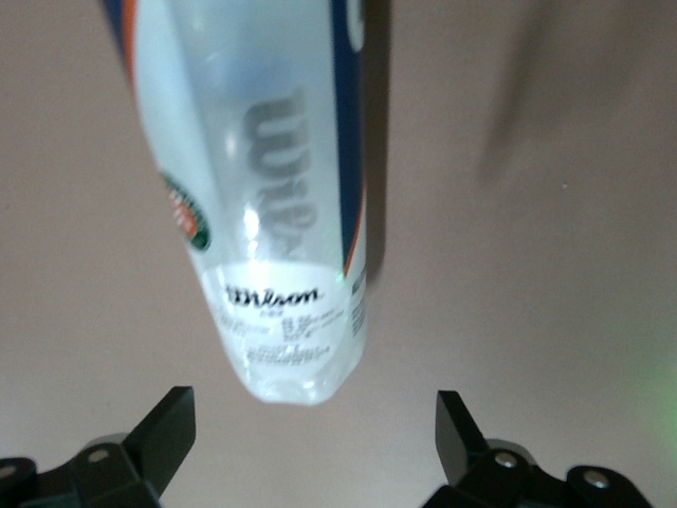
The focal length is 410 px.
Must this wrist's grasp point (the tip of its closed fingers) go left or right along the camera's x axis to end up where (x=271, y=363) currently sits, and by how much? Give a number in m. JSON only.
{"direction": "left", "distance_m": 0.019}

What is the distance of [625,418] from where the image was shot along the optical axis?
0.305 meters

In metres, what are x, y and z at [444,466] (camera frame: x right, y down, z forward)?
(0.035, 0.070, 0.137)

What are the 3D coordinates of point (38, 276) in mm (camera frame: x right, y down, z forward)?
(-190, 11, 255)

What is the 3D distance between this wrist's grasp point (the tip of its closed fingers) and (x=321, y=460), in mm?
269

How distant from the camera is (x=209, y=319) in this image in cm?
26.9

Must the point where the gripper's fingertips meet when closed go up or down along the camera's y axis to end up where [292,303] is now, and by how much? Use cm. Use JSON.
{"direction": "up", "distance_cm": 4.6}

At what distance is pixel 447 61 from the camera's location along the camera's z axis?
0.513 ft

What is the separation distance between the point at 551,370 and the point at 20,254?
345mm

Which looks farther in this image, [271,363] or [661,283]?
[661,283]

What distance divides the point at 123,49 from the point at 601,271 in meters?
0.232

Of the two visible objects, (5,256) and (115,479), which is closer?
(115,479)

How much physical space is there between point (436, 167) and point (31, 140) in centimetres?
19.1

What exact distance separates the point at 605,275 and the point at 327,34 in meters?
0.196

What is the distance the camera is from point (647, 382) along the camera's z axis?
0.899 feet

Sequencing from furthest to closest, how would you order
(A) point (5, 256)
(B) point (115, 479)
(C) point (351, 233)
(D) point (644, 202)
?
1. (A) point (5, 256)
2. (D) point (644, 202)
3. (C) point (351, 233)
4. (B) point (115, 479)

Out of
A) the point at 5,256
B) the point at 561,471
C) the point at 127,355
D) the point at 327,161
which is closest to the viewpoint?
the point at 327,161

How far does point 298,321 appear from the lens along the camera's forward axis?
0.516 feet

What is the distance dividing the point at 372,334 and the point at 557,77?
174 millimetres

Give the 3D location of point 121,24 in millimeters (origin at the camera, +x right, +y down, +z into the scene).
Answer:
(-55, -58, 102)

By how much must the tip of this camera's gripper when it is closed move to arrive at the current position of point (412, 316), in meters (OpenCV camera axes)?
(0.053, -0.026, 0.087)

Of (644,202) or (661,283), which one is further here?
(661,283)

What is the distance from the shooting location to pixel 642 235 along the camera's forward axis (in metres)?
0.200

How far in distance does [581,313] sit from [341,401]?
182 mm

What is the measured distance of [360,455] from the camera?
0.381 metres

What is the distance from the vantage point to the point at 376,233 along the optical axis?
212 mm

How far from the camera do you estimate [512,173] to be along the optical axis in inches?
7.25
